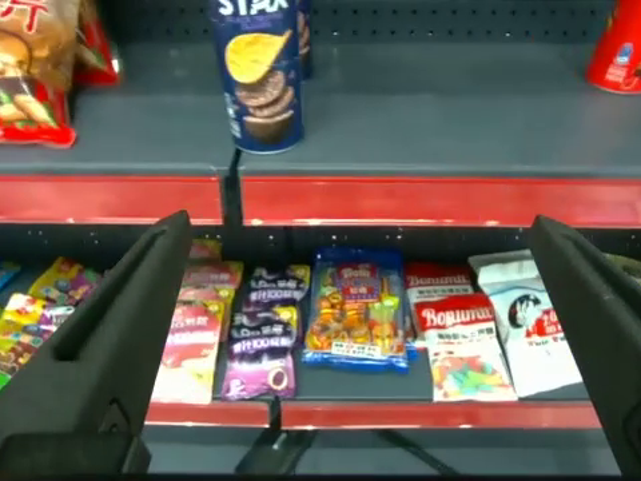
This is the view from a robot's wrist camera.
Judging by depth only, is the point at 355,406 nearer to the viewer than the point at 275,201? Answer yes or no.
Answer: no
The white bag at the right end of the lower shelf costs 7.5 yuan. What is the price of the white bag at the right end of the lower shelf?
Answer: It costs 7.5 yuan.
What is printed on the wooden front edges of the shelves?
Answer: The front edges of the shelves aren't wooden with printing on them; they are plain, shiny red strips.
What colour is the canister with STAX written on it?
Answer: It is dark blue.
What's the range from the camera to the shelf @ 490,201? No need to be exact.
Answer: about 353 mm
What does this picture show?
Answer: A gripper's two dark fingers reach toward store-style shelves stocked with bagged candies and snacks, with a chip canister on the shelf above.
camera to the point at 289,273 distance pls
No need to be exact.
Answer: about 781 mm
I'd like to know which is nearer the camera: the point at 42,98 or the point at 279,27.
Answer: the point at 279,27
